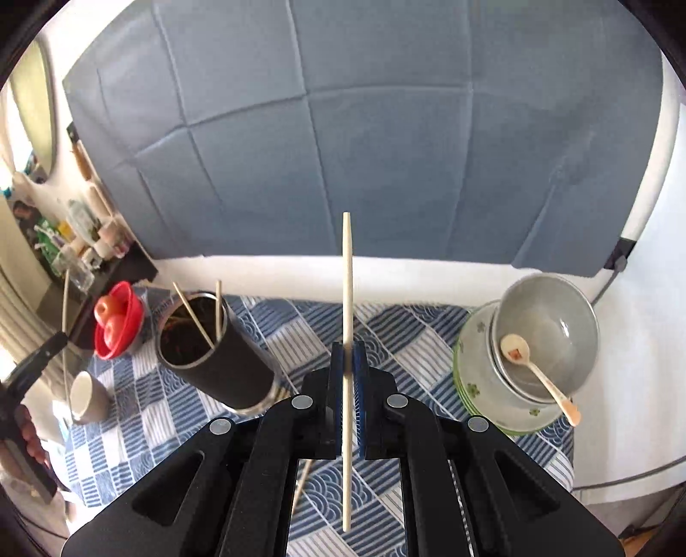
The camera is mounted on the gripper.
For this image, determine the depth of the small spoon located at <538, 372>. 0.226m
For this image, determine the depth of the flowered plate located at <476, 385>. 0.290m
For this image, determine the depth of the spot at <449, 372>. 0.348m
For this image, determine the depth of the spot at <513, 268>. 0.439m
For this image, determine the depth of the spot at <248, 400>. 0.325m
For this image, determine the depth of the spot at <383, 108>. 0.278m
